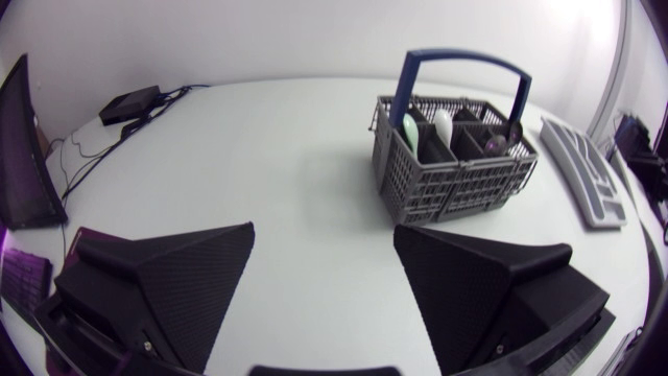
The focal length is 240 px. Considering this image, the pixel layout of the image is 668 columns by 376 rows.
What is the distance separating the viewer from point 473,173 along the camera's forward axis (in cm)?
23.4

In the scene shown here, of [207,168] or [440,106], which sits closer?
[440,106]

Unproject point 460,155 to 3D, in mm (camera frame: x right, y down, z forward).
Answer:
(192, -21, 293)

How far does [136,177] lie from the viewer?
1.229 ft

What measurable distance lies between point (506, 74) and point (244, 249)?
3.060 ft

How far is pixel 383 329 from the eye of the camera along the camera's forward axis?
207mm

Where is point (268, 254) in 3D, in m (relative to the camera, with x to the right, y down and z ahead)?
(-0.069, 0.105, 0.277)

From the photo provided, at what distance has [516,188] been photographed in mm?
271

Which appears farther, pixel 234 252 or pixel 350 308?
pixel 350 308

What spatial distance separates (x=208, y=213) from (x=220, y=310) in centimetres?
28.1

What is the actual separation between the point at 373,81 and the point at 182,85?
24.31 inches

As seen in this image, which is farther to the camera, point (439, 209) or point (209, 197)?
point (209, 197)

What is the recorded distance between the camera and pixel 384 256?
0.895 ft

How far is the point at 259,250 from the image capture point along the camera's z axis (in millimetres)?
280

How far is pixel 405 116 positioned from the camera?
25.6 cm

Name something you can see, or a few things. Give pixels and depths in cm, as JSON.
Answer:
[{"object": "basket", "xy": [453, 158], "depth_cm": 23.7}]

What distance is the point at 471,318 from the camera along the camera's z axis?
0.047 metres

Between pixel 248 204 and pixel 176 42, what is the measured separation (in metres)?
0.601
